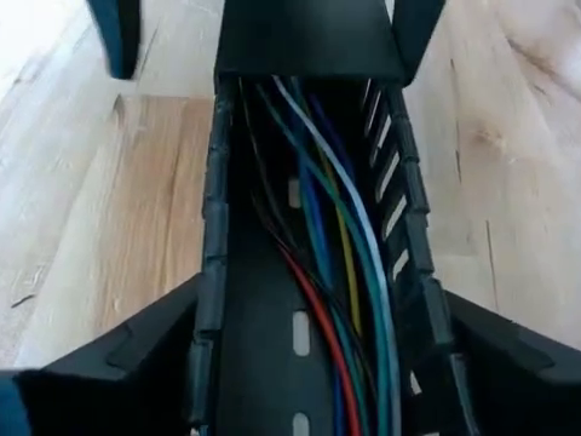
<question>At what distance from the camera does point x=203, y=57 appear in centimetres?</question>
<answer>17.2</answer>
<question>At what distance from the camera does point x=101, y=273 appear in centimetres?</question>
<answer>11.7</answer>
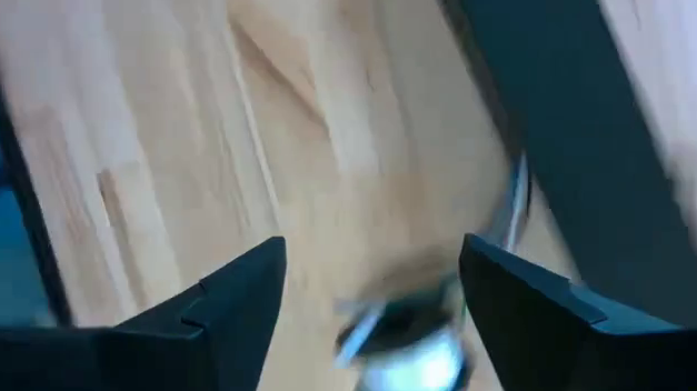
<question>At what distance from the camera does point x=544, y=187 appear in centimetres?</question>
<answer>20.6</answer>
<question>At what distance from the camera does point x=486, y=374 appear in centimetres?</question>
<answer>22.9</answer>
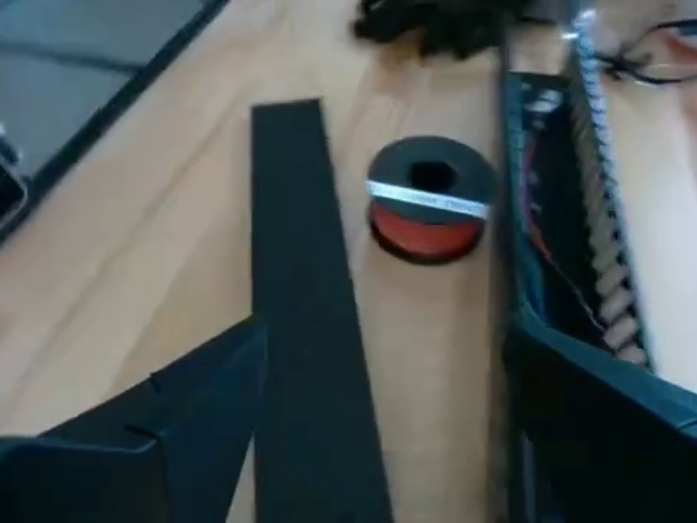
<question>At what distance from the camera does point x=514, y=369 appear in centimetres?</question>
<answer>9.9</answer>
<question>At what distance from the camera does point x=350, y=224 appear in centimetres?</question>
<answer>26.3</answer>
